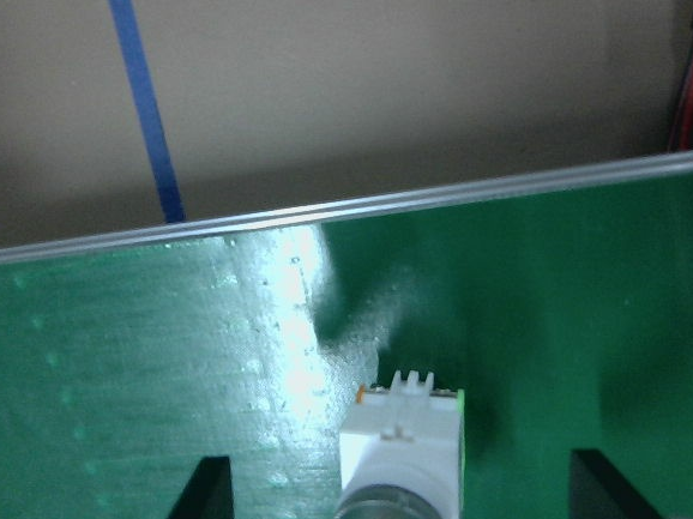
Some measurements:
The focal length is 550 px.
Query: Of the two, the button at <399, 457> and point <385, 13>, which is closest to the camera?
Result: the button at <399, 457>
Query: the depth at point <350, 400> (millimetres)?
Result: 182 millimetres
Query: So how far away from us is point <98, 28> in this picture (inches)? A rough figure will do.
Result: 9 inches
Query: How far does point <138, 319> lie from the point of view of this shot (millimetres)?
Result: 193 millimetres
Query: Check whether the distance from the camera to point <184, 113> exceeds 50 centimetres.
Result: no
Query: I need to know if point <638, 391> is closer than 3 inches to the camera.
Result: no
